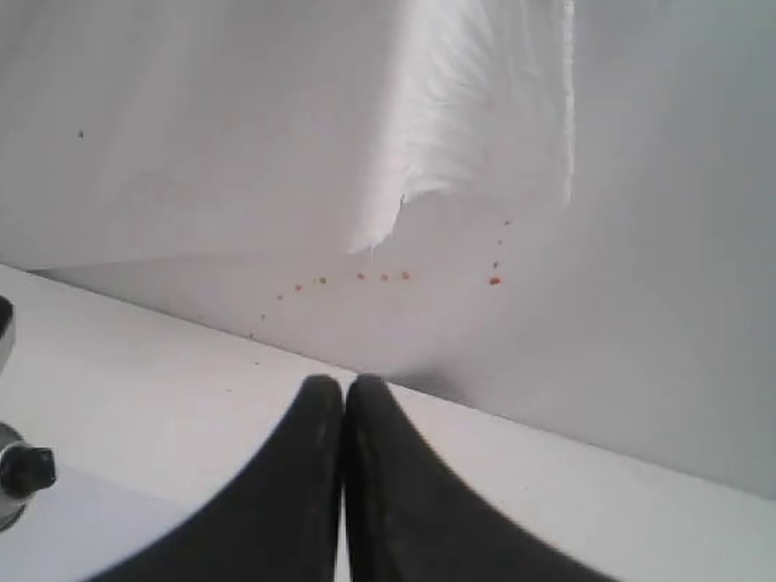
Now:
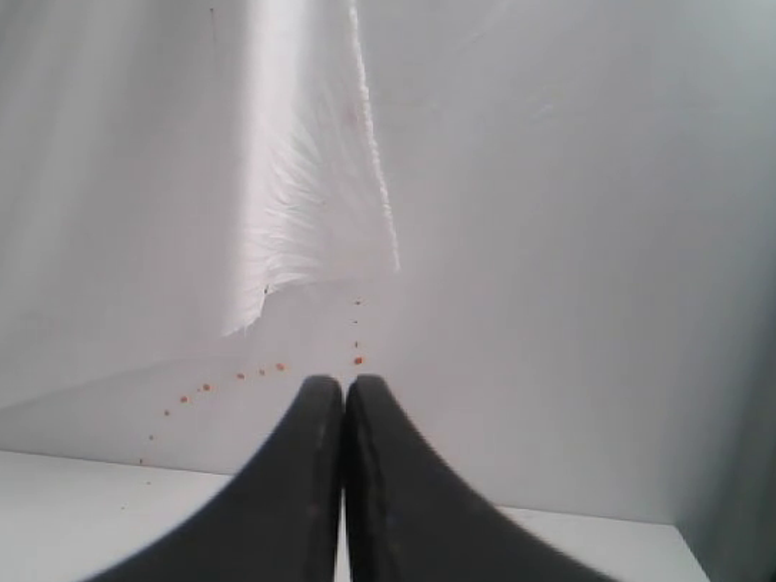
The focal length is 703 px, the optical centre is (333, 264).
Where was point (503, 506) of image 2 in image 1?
[627, 457]
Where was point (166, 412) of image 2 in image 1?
[279, 296]
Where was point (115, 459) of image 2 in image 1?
[225, 329]
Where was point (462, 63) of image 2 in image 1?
out of view
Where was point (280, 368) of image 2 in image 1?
[406, 276]
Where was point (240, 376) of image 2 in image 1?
[361, 277]
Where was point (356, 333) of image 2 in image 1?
[498, 256]
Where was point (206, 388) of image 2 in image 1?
[322, 281]
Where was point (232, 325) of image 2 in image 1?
[359, 240]
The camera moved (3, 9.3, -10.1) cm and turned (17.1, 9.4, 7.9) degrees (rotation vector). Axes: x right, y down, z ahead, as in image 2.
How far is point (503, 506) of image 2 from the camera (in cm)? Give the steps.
Match in image 1: (627, 457)
Lens distortion: small
Corrected for the turn = (627, 457) rotated by (-17.1, -9.4, -7.9) degrees = (566, 650)
Parallax in y = 650 − 506 = 144 px
Pixels from centre = 650 − 264 = 386 px
Depth = (focal length × move down − pixels from centre × move ahead) ÷ parallax = (703 × 9.3 − 386 × (-10.1)) ÷ 144 = (6537.9 − (-3898.6)) ÷ 144 = 10436.5 ÷ 144 = 72.5 cm
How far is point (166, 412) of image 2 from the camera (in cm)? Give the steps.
Match in image 1: (279, 296)
Lens distortion: small
Corrected for the turn = (279, 296) rotated by (-17.1, -9.4, -7.9) degrees = (173, 536)
Parallax in y = 536 − 412 = 124 px
Pixels from centre = 536 − 264 = 272 px
Depth = (focal length × move down − pixels from centre × move ahead) ÷ parallax = (703 × 9.3 − 272 × (-10.1)) ÷ 124 = (6537.9 − (-2747.2)) ÷ 124 = 9285.1 ÷ 124 = 74.9 cm
